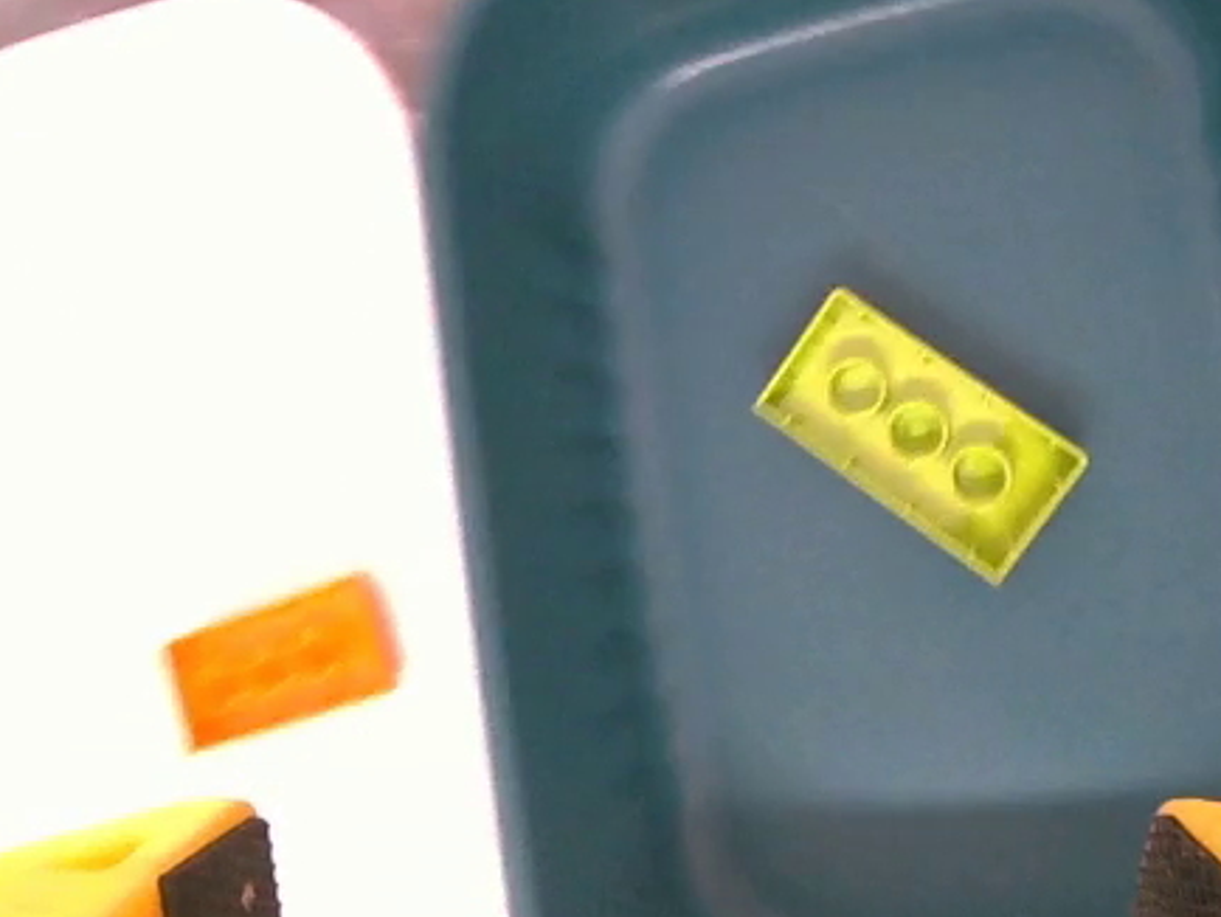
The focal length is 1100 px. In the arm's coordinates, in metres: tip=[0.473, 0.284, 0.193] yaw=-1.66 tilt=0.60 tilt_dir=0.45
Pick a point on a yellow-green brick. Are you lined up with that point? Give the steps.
Yellow-green brick: pixel (924, 431)
Where the gripper would land if lowered vertically: (942, 631)
Offset right in the picture ≈ -0.002 m
Offset up in the picture ≈ 0.044 m
Picture right, in the arm's axes = (cos(yaw), sin(yaw)) = (cos(-1.66), sin(-1.66)) = (-0.089, -0.996)
Picture up, in the arm's axes = (-sin(yaw), cos(yaw)) = (0.996, -0.089)
Move = offset right * picture right + offset up * picture up = -0.002 * (-0.089, -0.996) + 0.044 * (0.996, -0.089) = (0.044, -0.002) m
Target = tip + move = (0.473, 0.284) + (0.044, -0.002) = (0.517, 0.282) m
Distance to move = sqrt(0.044^2 + (-0.002)^2) = 0.044 m
Lined up (within 0.02 m)? 0.044 >= 0.02, so no
